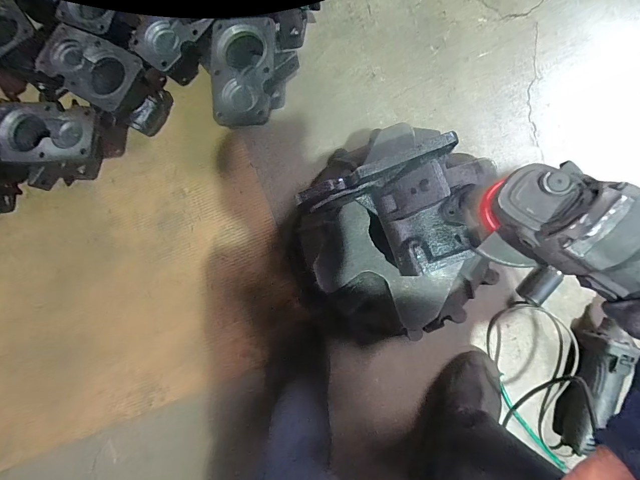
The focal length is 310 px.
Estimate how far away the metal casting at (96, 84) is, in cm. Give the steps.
Edges: (45, 42), (168, 114)
Real size ≈ 27.9 cm
Size in the image = √((168 − 45)² + (114 − 42)²) = 143 px
Depth = focal length × real size ÷ size in the image = 310 × 27.9 ÷ 143 = 60.5 cm
